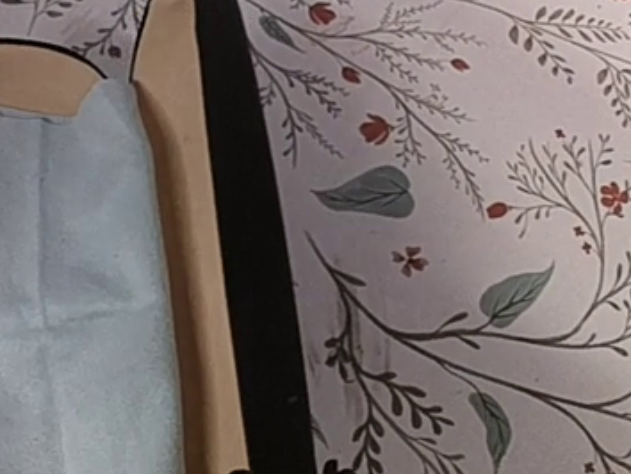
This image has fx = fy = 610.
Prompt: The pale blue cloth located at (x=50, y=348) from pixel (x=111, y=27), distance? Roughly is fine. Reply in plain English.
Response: Going straight from the pale blue cloth located at (x=50, y=348) to pixel (x=111, y=27) covers 139 millimeters.

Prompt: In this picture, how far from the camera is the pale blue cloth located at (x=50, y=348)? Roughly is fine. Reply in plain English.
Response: The estimated depth of the pale blue cloth located at (x=50, y=348) from the camera is 140 millimeters.

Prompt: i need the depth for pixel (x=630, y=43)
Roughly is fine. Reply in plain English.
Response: The depth at pixel (x=630, y=43) is 240 millimeters.

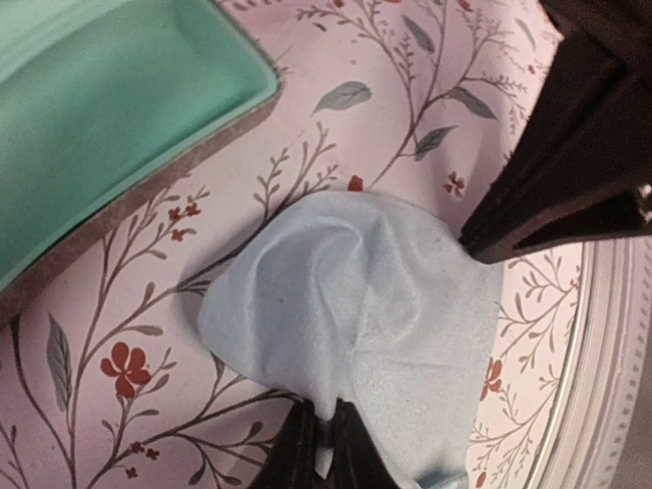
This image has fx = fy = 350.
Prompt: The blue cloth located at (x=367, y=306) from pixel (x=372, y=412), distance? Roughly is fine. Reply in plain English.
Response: Going straight from the blue cloth located at (x=367, y=306) to pixel (x=372, y=412) covers 36 millimeters.

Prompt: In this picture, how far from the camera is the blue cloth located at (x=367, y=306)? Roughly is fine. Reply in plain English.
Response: The estimated depth of the blue cloth located at (x=367, y=306) from the camera is 108 millimeters.

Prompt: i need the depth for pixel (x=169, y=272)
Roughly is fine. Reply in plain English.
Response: The depth at pixel (x=169, y=272) is 92 millimeters.

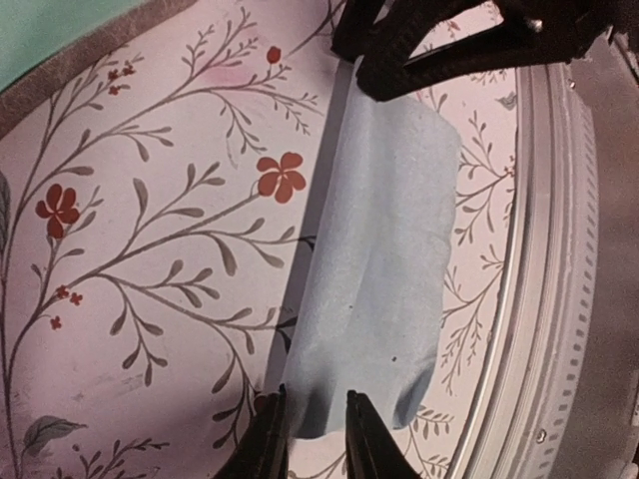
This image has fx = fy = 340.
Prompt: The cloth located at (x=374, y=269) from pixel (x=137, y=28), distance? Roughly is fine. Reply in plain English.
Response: Going straight from the cloth located at (x=374, y=269) to pixel (x=137, y=28) covers 120 millimeters.

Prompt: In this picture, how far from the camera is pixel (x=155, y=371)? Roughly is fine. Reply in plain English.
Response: The estimated depth of pixel (x=155, y=371) from the camera is 90 millimeters.

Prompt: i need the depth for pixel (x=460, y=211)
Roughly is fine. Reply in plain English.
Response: The depth at pixel (x=460, y=211) is 145 millimeters.

